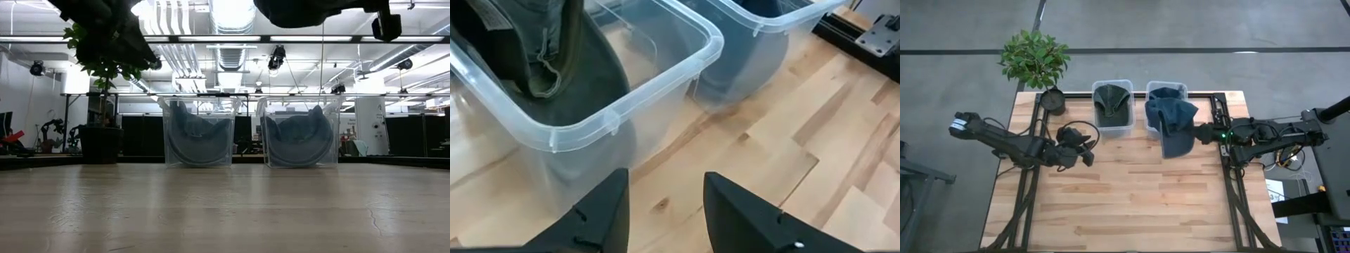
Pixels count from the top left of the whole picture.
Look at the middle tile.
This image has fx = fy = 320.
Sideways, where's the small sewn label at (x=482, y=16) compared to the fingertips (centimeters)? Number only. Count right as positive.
-12.5
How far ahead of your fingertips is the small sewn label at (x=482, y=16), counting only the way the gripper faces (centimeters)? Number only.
14.3
